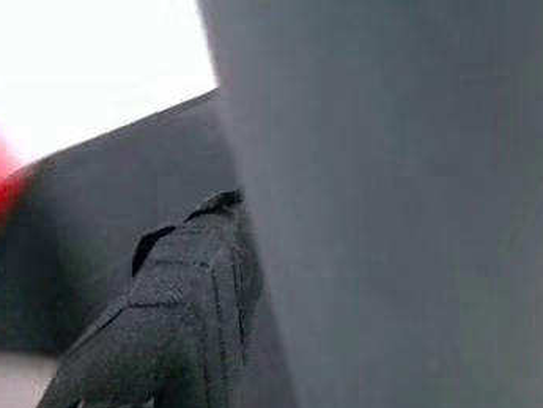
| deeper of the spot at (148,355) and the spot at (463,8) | the spot at (148,355) |
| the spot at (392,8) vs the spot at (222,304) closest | the spot at (392,8) |
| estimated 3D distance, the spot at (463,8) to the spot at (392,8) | 0.2 in |
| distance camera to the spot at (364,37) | 1.6 in |
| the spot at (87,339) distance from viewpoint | 2.8 in |
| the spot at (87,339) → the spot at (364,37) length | 1.8 in |
